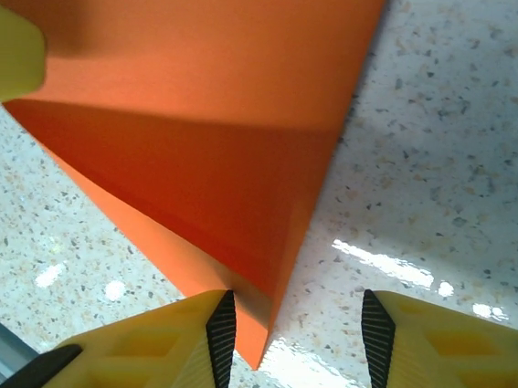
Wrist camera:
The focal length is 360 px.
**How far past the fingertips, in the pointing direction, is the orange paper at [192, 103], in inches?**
1.8 in

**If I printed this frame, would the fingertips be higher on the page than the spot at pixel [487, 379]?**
yes

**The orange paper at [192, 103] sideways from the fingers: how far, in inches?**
left 1.4 in

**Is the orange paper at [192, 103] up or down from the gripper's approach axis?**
up

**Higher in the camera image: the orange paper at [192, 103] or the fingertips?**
the orange paper at [192, 103]

